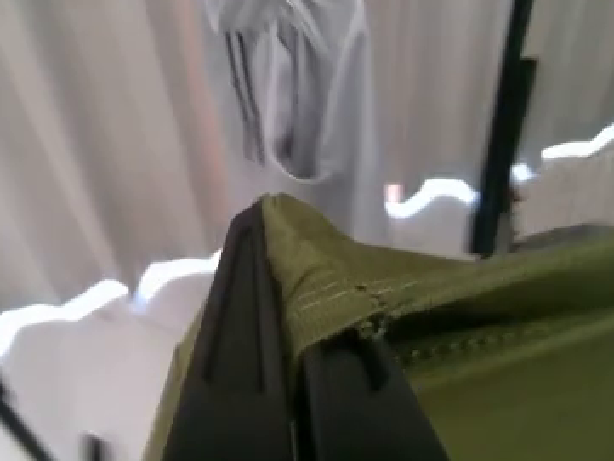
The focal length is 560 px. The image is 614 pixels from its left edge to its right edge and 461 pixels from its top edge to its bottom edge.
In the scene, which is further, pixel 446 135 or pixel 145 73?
pixel 446 135

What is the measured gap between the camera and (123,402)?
46.61 inches

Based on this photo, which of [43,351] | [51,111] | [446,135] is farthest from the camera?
[446,135]

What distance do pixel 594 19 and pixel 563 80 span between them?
154 mm

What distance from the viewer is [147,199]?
4.301 feet

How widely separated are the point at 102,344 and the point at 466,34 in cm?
114.3

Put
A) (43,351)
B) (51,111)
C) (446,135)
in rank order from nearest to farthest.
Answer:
(51,111) → (43,351) → (446,135)

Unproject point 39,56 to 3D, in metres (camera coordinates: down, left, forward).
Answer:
(-0.336, 0.514, 1.003)

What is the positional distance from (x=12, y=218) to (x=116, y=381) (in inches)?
17.65

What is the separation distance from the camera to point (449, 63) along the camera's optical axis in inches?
55.01

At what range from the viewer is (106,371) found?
4.091ft

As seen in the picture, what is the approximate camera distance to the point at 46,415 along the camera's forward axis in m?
1.16

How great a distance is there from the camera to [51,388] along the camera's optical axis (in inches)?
47.79

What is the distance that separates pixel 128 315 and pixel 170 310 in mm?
113

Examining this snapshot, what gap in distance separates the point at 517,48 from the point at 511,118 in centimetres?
8.2

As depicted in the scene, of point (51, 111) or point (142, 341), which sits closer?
point (51, 111)

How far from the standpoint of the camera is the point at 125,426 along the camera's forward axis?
3.743 ft

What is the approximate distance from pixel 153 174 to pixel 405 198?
714mm

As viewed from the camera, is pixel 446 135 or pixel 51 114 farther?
pixel 446 135

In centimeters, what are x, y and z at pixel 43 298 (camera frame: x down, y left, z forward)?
(17.9, 68.8, 136.0)

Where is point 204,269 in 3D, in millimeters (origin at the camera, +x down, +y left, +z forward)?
(106, 277, 1465)

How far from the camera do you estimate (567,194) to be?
104.8cm

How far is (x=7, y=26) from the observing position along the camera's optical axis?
0.95 m
